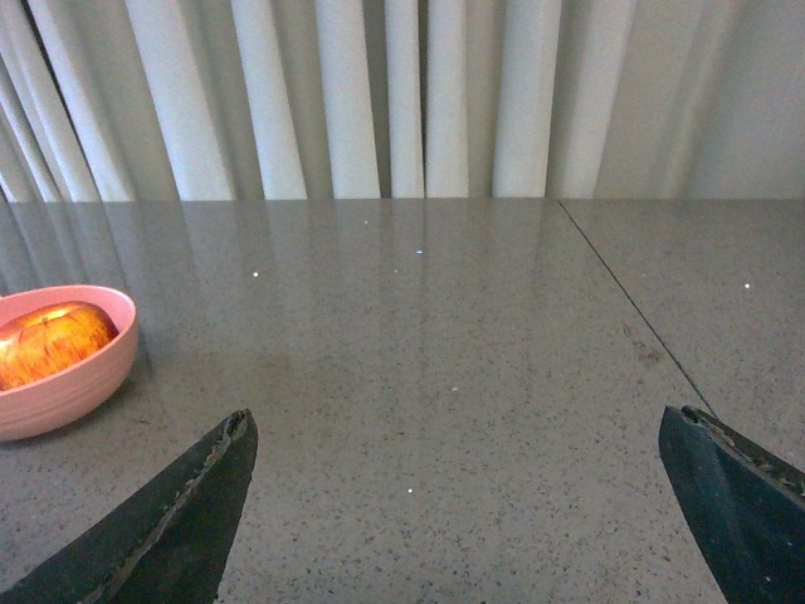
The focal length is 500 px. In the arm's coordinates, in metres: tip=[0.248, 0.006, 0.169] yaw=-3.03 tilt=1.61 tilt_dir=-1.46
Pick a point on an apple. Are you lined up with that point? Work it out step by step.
Apple: pixel (59, 334)
Going straight down, the gripper lands: below the picture
Error right in the picture ≈ -0.230 m
Error up in the picture ≈ 0.192 m
Picture right, in the arm's axes = (cos(yaw), sin(yaw)) = (cos(-3.03), sin(-3.03)) = (-0.994, -0.111)
Picture up, in the arm's axes = (-sin(yaw), cos(yaw)) = (0.111, -0.994)
Move = error right · picture right + error up · picture up = -0.230 · (-0.994, -0.111) + 0.192 · (0.111, -0.994) = (0.250, -0.165) m
Target = tip + move = (0.248, 0.006) + (0.250, -0.165) = (0.498, -0.159) m
Length of the move = √(0.250² + (-0.165)²) = 0.300 m
Lined up (within 0.02 m)? 0.300 ≥ 0.02, so no
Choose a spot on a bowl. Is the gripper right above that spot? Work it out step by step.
Bowl: pixel (43, 405)
Going straight down, the gripper lands: below the picture
Error right in the picture ≈ -0.219 m
Error up in the picture ≈ 0.146 m
Picture right, in the arm's axes = (cos(yaw), sin(yaw)) = (cos(-3.03), sin(-3.03)) = (-0.994, -0.111)
Picture up, in the arm's axes = (-sin(yaw), cos(yaw)) = (0.111, -0.994)
Move = error right · picture right + error up · picture up = -0.219 · (-0.994, -0.111) + 0.146 · (0.111, -0.994) = (0.234, -0.121) m
Target = tip + move = (0.248, 0.006) + (0.234, -0.121) = (0.482, -0.115) m
Length of the move = √(0.234² + (-0.121)²) = 0.263 m
Lined up (within 0.02 m)? 0.263 ≥ 0.02, so no
